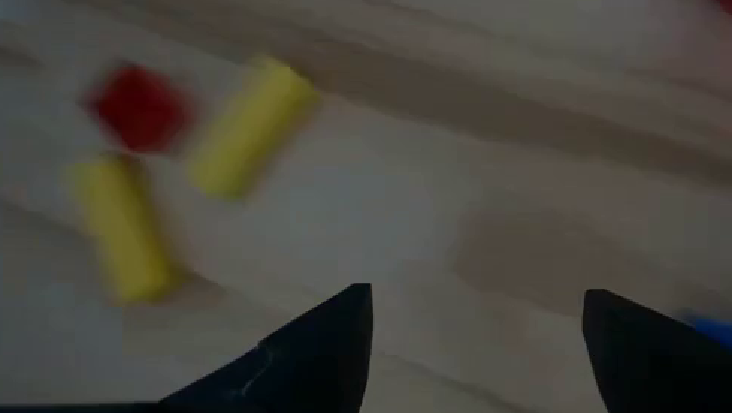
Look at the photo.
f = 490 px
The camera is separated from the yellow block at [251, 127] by 23.6 centimeters.
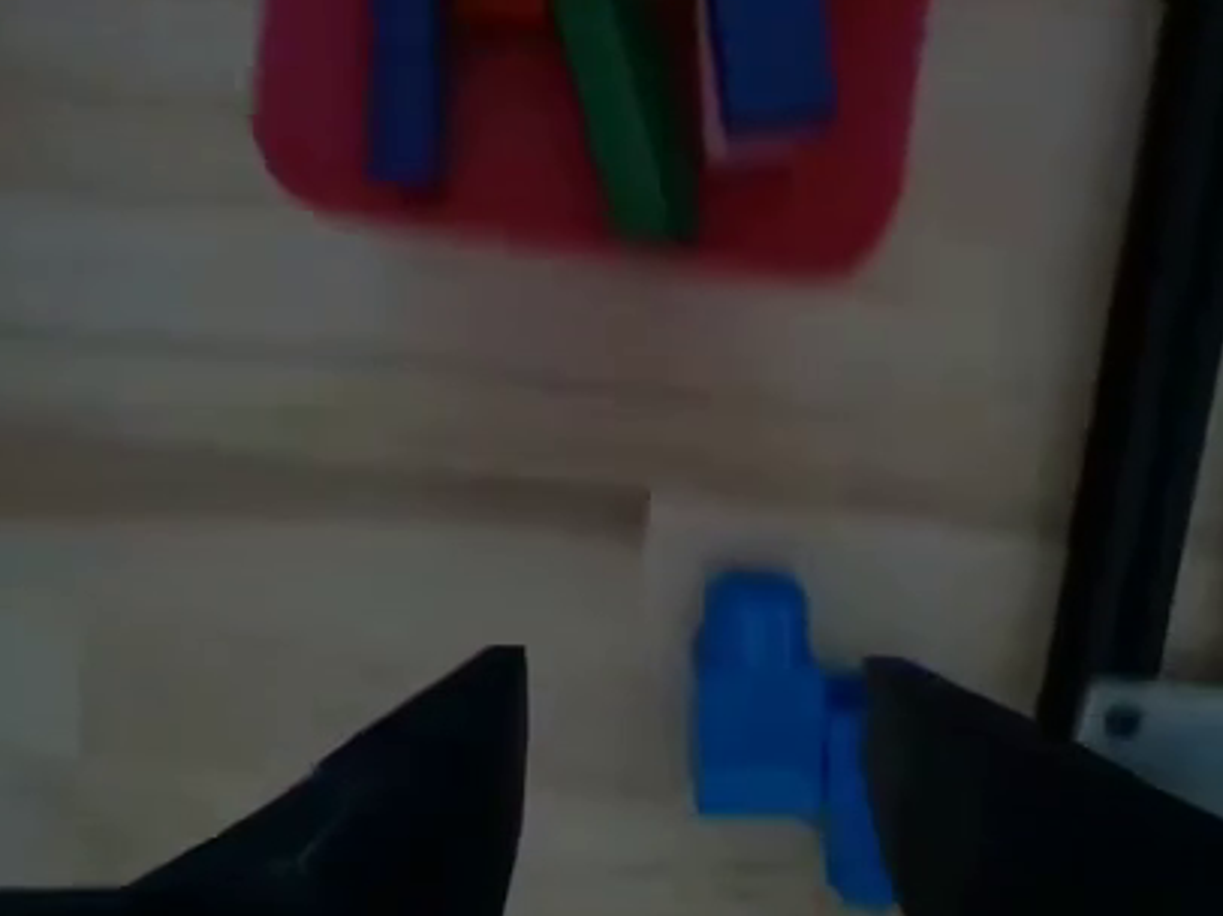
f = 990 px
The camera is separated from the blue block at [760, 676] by 24.6 centimeters.
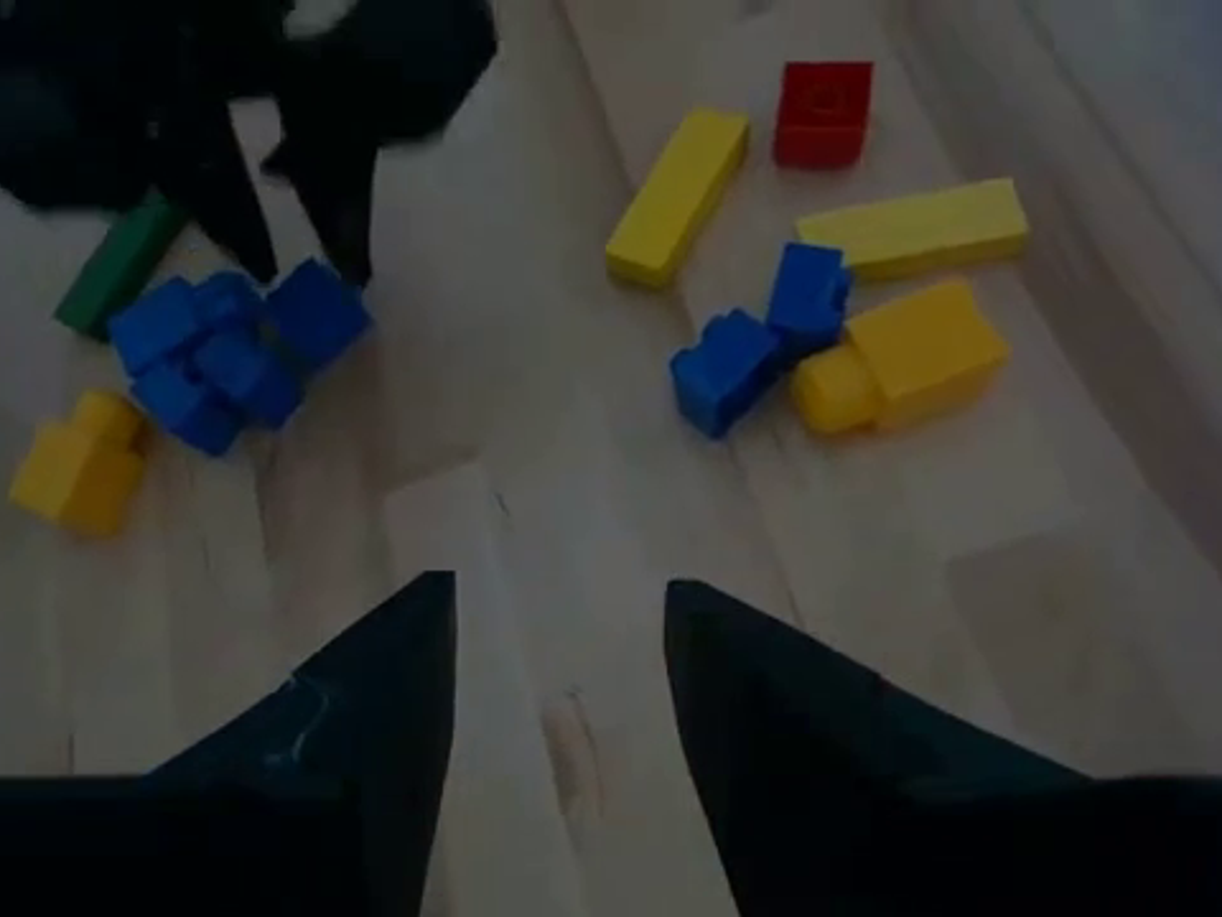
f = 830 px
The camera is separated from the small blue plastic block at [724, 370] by 27.1 centimeters.
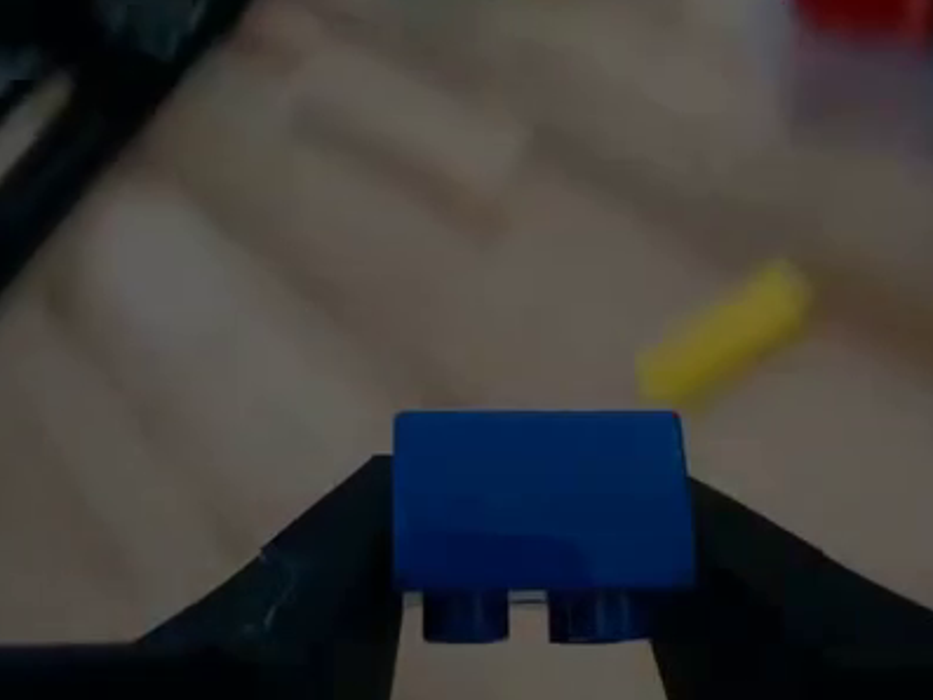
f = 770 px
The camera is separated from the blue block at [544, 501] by 8.2 centimeters.
